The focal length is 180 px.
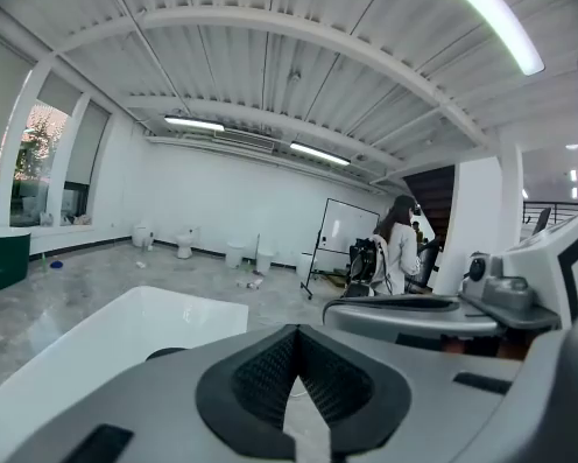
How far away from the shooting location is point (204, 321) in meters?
0.95

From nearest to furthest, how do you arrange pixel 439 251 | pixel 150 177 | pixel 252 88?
1. pixel 252 88
2. pixel 439 251
3. pixel 150 177

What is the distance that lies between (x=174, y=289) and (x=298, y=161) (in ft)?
12.51

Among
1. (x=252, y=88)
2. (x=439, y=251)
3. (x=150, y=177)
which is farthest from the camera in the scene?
(x=150, y=177)

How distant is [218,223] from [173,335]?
3437 mm

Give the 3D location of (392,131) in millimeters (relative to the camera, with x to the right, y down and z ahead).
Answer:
(1565, -1562, 2281)

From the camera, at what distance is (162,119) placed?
2964 mm

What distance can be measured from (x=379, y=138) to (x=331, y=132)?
2.676 feet

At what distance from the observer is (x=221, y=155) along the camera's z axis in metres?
3.92

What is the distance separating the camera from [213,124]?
2656 millimetres

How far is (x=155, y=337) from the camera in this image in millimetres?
828

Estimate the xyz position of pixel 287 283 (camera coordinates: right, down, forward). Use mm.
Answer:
(-37, 1019, 3317)

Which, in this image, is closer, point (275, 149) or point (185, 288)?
point (185, 288)

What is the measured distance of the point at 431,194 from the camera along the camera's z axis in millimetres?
3093

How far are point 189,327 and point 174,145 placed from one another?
14.430ft

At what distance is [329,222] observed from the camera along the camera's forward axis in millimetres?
3011

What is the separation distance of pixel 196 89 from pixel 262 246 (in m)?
3.38

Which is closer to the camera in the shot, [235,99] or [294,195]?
[235,99]

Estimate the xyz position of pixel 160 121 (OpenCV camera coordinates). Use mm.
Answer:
(-2826, -2441, 3062)

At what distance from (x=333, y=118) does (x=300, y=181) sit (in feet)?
6.51

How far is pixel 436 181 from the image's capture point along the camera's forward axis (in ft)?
9.17

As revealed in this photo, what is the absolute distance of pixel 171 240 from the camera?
3.88m

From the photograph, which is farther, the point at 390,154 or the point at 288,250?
the point at 288,250
